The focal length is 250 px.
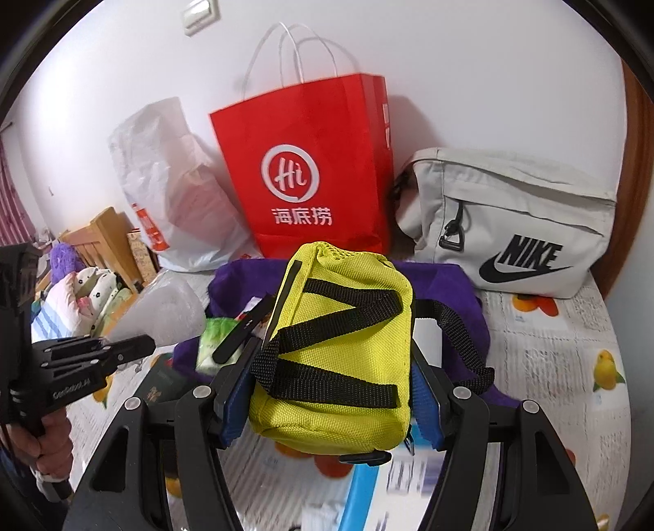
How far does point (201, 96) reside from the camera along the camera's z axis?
360 mm

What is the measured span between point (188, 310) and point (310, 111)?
0.820ft

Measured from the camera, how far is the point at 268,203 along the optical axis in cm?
35.8

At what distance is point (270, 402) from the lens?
3.36 inches

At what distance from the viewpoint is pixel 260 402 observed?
0.279 ft

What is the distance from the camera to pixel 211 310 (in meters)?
0.328

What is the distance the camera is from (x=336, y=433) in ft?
0.254

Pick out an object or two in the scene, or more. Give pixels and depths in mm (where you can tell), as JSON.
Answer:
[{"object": "grey Nike bag", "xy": [511, 228], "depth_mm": 242}, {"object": "yellow pouch", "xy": [339, 351], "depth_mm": 103}, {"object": "bed", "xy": [564, 360]}]

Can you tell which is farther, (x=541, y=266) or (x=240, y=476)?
(x=541, y=266)

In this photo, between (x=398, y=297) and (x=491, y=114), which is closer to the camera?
(x=398, y=297)

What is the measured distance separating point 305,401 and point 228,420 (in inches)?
1.21

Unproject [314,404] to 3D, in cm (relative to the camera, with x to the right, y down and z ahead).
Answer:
(-0.7, 4.8, 8.7)

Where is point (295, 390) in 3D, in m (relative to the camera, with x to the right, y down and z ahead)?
(-0.014, 0.042, 0.088)

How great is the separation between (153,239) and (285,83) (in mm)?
360

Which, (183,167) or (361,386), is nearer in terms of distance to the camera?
(361,386)

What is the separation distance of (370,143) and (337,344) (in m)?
0.239

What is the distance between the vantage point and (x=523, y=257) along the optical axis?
24.9cm

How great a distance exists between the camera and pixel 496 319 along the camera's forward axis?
0.900 ft
